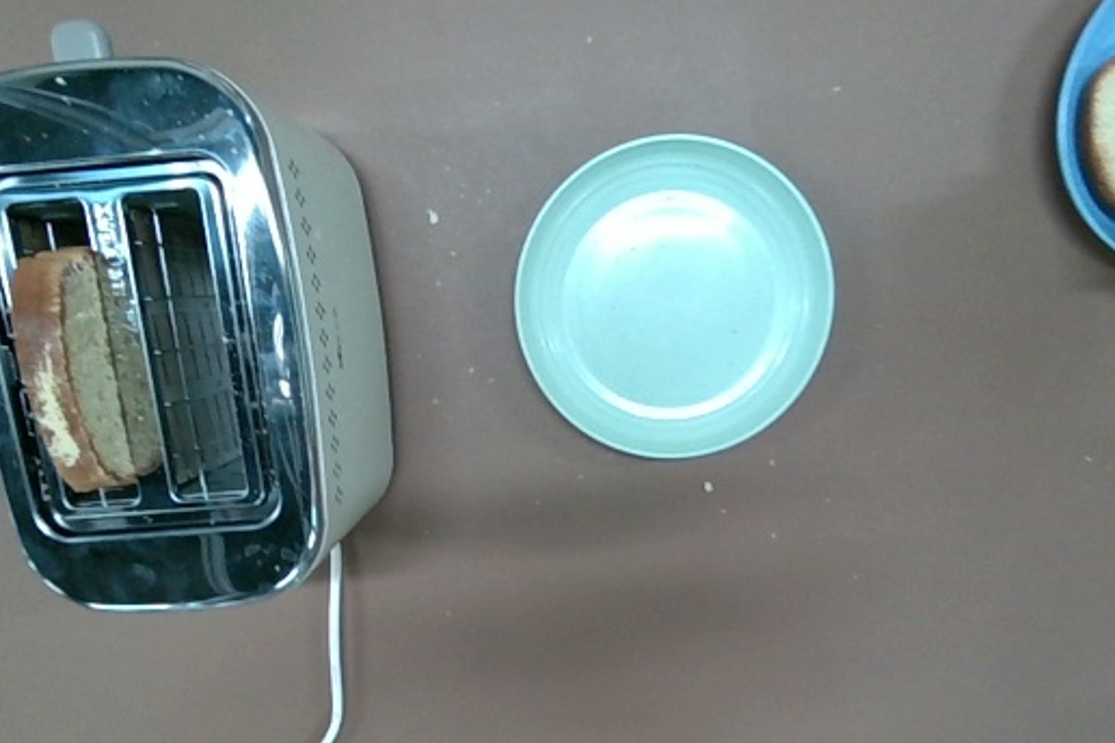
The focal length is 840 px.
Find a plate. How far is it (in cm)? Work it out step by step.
Pixel: (675, 268)
Edges: (674, 134), (674, 456)
Size in the image = 456 - 134 = 322 px
Real size ≈ 19.8 cm
Distance = focal length * real size / size in the image = 840 * 19.8 / 322 = 51.7 cm
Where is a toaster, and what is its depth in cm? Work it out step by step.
Pixel: (219, 210)
Edges: (127, 61), (220, 604)
Size in the image = sqrt((220 - 127)^2 + (604 - 61)^2) = 551 px
Real size ≈ 24.3 cm
Distance = focal length * real size / size in the image = 840 * 24.3 / 551 = 37.0 cm
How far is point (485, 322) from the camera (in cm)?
54.9
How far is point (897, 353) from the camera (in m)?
0.550
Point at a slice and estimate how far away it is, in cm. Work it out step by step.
Pixel: (81, 355)
Edges: (53, 252), (112, 485)
Size in the image = sqrt((112 - 53)^2 + (485 - 252)^2) = 240 px
Real size ≈ 9.9 cm
Distance = focal length * real size / size in the image = 840 * 9.9 / 240 = 34.6 cm
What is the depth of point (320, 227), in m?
0.421
